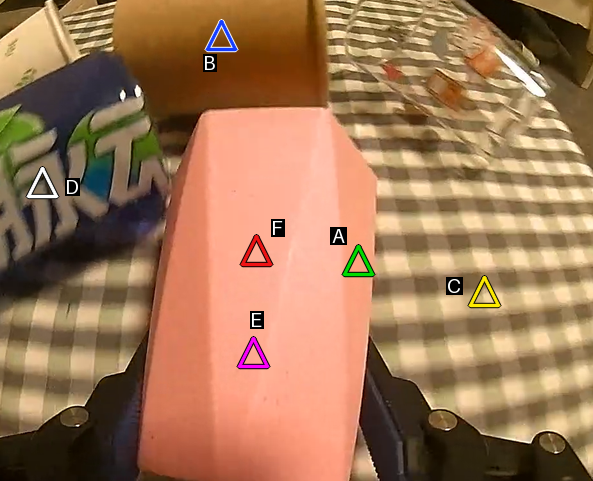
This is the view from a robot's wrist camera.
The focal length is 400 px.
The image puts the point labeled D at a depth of 10.6 centimeters.
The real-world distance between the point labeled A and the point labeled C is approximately 8.6 centimeters.
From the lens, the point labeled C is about 15.1 centimeters away.
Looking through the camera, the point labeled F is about 8.6 centimeters away.
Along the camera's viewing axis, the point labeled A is 9.5 centimeters out.
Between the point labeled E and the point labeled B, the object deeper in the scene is the point labeled B.
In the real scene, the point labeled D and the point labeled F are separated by 7.8 centimeters, point to point.
